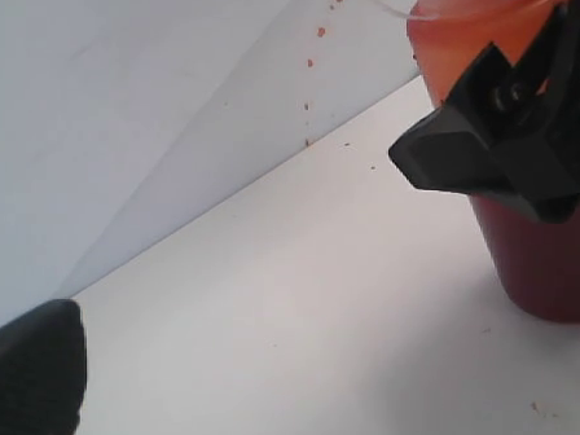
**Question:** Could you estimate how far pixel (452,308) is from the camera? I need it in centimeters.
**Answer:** About 31.3 cm.

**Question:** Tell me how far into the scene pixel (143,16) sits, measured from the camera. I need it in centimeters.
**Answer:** About 42.1 cm.

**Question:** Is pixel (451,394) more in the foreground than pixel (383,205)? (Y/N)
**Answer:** Y.

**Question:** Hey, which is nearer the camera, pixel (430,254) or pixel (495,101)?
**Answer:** Pixel (495,101).

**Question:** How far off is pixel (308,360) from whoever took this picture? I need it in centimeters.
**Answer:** About 33.2 cm.

